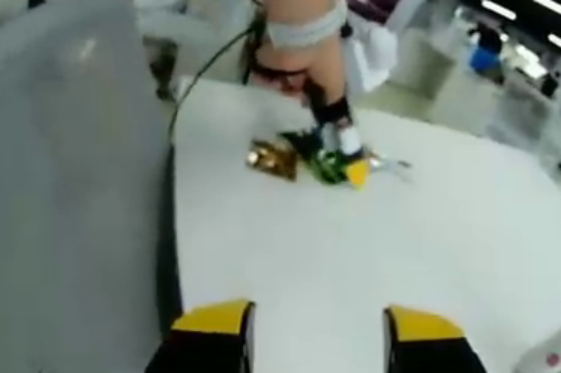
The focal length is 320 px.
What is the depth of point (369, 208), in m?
0.391
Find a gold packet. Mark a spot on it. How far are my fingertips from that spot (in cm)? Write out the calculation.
Where the fingertips would meet: pixel (343, 290), depth ≈ 12.8 cm
Gold packet: pixel (272, 159), depth ≈ 39.3 cm
Forward = object depth - fingertip depth = 39.3 - 12.8 = 26.5 cm
Right of the fingertips ≈ -6.7 cm
Down from the fingertips ≈ -5.7 cm
Distance = sqrt(forward^2 + right^2 + down^2) = sqrt(26.5^2 + (-6.7)^2 + (-5.7)^2) = 27.9 cm
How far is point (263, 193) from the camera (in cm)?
34.2
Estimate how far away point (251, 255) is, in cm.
27.0
